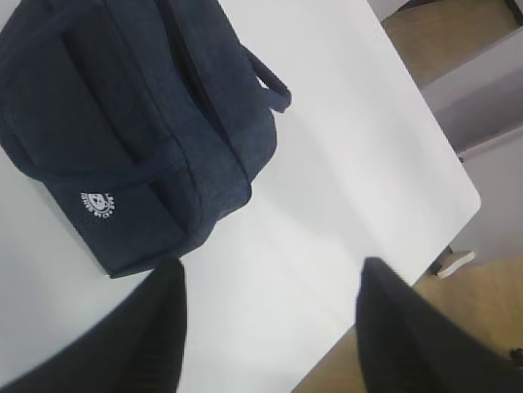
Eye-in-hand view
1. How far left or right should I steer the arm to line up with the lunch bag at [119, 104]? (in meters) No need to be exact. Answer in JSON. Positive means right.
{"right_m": -0.10}
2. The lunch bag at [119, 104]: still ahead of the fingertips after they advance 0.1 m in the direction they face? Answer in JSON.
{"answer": true}
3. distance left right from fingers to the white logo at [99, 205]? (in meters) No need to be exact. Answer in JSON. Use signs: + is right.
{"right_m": -0.13}
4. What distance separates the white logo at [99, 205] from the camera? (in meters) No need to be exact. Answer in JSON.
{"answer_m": 0.37}
